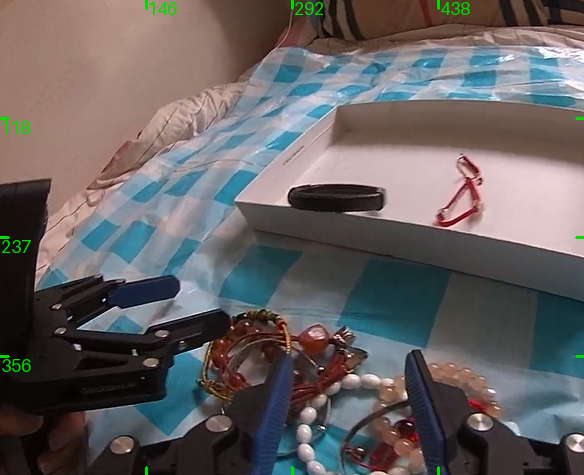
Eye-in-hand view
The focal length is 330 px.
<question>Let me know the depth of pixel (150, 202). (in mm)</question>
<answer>460</answer>
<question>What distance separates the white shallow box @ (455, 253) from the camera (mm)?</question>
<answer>174</answer>
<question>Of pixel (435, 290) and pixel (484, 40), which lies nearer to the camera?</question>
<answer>pixel (435, 290)</answer>
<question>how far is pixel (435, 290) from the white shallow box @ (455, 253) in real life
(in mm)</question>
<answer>27</answer>
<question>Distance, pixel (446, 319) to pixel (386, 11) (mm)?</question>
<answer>900</answer>
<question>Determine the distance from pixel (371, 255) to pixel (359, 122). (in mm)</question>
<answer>206</answer>
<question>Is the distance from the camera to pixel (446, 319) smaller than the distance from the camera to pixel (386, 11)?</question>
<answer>yes</answer>
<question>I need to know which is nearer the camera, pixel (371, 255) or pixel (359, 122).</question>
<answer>pixel (371, 255)</answer>
